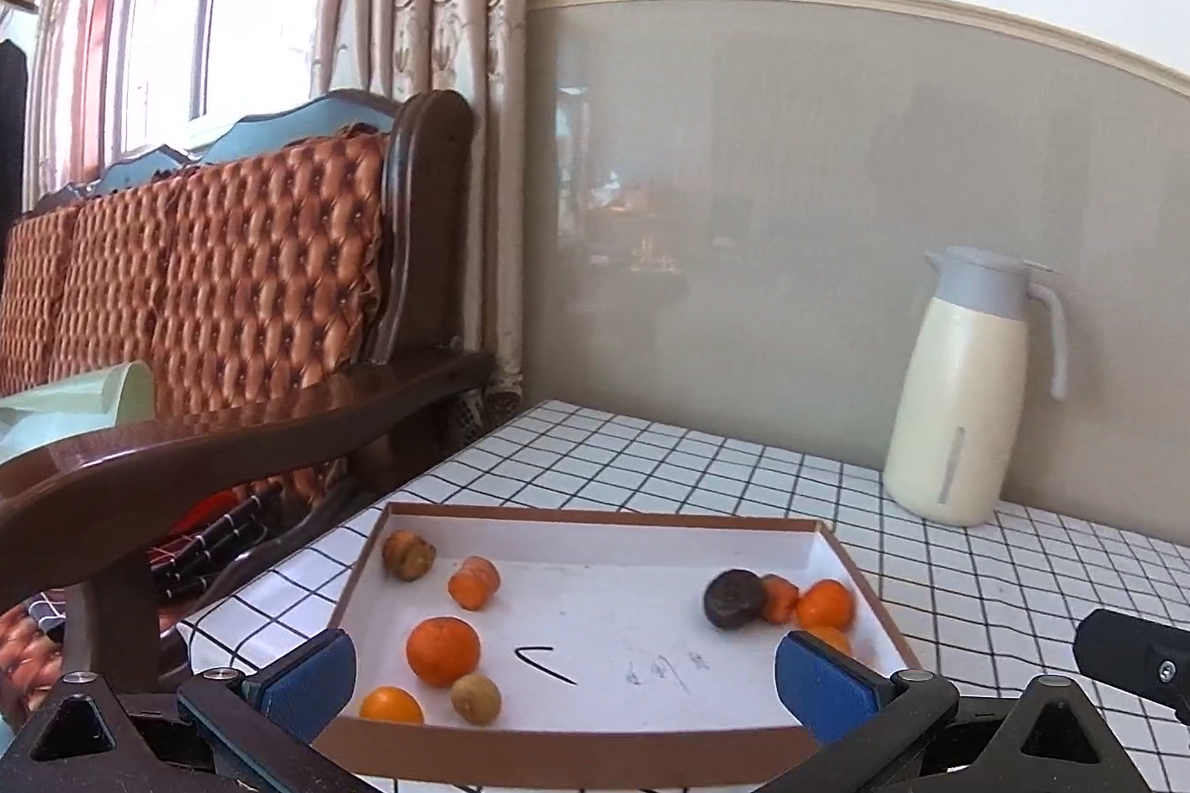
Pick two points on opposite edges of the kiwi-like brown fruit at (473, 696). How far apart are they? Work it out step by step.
Actual span ≈ 2.9 cm
Opposite edges: (457, 680), (496, 719)
Span in the image = √((496 - 457)² + (719 - 680)²) = 55 px
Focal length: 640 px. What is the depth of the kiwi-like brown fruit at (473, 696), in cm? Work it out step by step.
Distance from the camera = focal length × actual span / span in the image = 640 × 2.9 / 55 = 33.7 cm
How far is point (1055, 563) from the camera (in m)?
0.491
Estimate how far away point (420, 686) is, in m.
0.346
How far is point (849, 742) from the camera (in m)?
0.074
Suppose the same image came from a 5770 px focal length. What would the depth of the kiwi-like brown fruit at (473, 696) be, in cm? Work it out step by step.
Distance from the camera = focal length × actual span / span in the image = 5770 × 2.9 / 55 = 304.2 cm
